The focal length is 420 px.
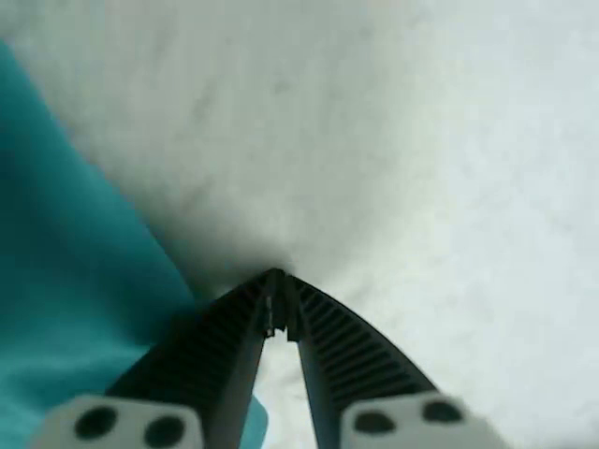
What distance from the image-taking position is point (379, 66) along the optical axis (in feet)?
0.324

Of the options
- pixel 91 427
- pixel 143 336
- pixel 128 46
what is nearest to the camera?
pixel 91 427

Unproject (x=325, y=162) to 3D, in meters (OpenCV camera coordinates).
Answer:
(0.004, -0.015, 0.104)

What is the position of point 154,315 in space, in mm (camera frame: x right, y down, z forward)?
(-42, 25, 115)

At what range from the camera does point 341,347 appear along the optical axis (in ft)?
0.319

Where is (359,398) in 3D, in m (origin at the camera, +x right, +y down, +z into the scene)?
(0.010, 0.034, 0.084)

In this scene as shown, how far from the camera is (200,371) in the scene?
89 millimetres

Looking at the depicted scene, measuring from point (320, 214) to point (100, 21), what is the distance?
2.56 inches

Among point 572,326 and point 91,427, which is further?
point 572,326

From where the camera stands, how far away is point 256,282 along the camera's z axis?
115 millimetres

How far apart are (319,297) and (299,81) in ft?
0.179

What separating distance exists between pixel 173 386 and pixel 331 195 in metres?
0.056

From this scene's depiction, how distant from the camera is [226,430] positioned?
0.087 meters

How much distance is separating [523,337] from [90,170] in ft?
0.421

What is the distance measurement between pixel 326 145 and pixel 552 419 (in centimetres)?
11.9

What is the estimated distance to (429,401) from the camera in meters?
0.078

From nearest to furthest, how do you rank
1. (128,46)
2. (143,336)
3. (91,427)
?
1. (91,427)
2. (128,46)
3. (143,336)

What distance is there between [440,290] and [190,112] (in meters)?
0.081

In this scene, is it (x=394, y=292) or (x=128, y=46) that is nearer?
(x=128, y=46)

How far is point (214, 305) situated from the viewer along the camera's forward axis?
11.0cm

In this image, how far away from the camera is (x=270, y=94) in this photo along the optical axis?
0.098 metres

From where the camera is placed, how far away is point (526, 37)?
0.100 m
